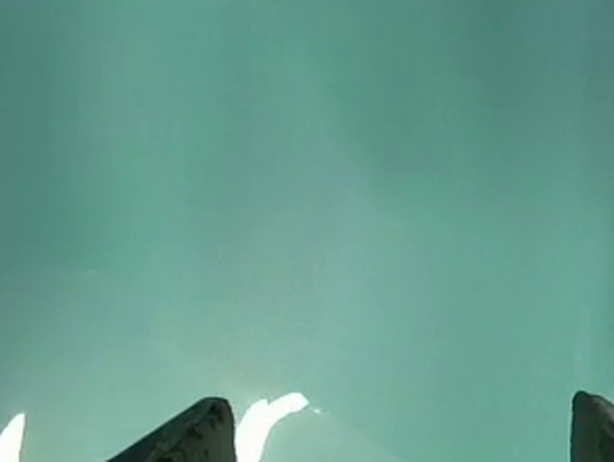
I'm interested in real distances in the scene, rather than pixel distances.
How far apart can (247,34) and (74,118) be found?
0.060 m

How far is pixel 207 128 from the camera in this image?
26.9cm

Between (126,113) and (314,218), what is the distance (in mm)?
69

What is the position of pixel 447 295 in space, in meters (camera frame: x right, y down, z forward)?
(0.053, 0.025, 0.307)

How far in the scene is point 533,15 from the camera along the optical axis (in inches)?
12.05

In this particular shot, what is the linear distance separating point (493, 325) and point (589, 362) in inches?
2.17

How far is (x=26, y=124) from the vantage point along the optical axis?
250 millimetres

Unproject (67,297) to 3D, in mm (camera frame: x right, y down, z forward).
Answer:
(-74, 21, 259)

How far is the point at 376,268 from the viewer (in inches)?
11.62

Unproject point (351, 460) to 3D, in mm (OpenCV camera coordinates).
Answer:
(16, 87, 301)

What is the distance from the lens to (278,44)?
27.4cm

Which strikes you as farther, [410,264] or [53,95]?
[410,264]

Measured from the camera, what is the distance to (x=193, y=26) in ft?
0.867

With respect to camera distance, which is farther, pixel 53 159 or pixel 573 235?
pixel 573 235

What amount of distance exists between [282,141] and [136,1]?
0.061 meters

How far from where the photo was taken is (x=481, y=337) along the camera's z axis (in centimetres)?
31.5

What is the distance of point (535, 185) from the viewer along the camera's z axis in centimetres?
31.6

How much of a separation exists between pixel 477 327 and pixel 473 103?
3.35 inches

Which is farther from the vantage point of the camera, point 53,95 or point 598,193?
point 598,193

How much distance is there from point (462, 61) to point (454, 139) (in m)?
0.028

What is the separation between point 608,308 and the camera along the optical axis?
33.8 cm
